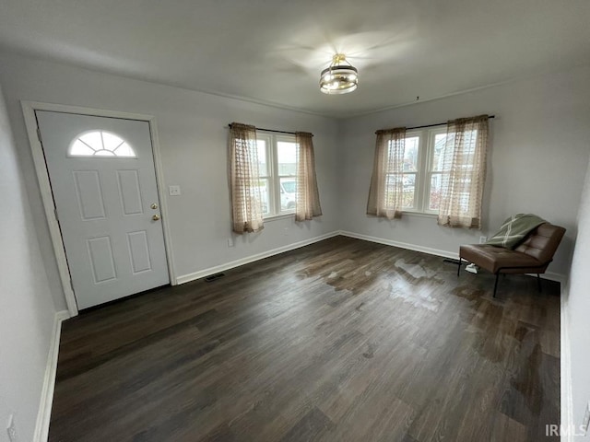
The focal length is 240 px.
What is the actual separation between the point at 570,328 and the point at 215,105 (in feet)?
13.8

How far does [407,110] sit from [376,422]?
13.8ft

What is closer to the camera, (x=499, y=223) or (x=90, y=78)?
(x=90, y=78)

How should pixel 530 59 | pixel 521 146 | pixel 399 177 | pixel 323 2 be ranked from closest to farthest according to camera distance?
1. pixel 323 2
2. pixel 530 59
3. pixel 521 146
4. pixel 399 177

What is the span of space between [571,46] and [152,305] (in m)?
4.75

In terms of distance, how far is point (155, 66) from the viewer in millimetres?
2348

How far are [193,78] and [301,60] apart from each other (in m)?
1.25

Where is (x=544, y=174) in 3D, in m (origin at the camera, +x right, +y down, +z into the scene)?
(3.03, -0.57, 2.94)

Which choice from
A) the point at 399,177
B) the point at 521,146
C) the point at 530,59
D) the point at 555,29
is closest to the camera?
the point at 555,29

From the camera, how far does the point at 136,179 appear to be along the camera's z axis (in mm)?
2736

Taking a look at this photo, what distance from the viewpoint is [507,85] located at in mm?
3045

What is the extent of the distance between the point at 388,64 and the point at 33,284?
3.60 m

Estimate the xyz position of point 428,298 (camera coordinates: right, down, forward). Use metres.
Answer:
(1.46, 0.86, 2.65)

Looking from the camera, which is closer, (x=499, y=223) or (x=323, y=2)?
(x=323, y=2)

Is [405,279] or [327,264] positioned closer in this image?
[405,279]

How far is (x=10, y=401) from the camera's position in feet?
3.46

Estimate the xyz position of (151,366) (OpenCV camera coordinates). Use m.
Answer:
(-1.08, 1.10, 1.83)

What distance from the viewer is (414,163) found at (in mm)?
4082

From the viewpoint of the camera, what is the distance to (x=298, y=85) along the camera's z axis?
298cm

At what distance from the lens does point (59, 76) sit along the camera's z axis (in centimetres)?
223

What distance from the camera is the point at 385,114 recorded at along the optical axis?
427 cm

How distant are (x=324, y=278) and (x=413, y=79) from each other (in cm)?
265

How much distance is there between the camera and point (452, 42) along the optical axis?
2012 mm
